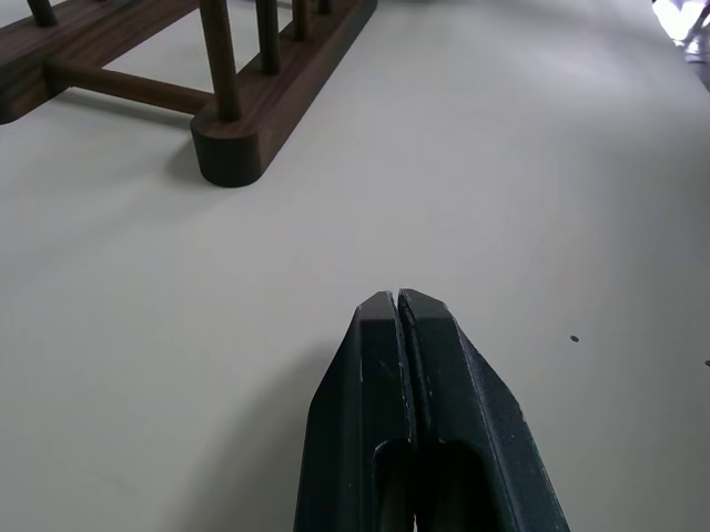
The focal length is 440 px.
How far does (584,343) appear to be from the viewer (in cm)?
12.3

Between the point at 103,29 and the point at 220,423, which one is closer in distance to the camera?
the point at 220,423

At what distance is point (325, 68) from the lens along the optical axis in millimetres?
205

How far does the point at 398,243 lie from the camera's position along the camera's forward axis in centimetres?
14.2

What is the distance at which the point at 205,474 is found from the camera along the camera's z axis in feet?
0.298

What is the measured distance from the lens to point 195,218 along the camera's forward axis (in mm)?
142

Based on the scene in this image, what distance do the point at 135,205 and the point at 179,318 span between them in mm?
51

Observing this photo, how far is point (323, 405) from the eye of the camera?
66 millimetres

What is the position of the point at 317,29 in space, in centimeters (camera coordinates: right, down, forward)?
(-1.7, -11.3, 20.3)

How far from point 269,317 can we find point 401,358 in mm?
58

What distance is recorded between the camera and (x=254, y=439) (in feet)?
0.316

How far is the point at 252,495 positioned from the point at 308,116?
0.152m

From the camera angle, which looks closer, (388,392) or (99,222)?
(388,392)

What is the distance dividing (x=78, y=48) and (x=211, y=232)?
0.415 ft

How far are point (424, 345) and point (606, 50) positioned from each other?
0.301 meters

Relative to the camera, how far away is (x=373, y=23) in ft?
0.875

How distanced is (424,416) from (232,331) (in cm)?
6.8

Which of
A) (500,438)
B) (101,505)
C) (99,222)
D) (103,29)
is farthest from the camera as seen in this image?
(103,29)

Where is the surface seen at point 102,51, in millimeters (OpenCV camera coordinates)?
(-118, -103, 202)

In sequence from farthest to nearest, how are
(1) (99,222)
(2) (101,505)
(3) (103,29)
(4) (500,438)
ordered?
(3) (103,29) > (1) (99,222) > (2) (101,505) > (4) (500,438)

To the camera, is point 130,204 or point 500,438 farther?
point 130,204

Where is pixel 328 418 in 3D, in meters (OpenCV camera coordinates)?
(-0.004, 0.022, 0.063)

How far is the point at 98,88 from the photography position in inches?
6.80
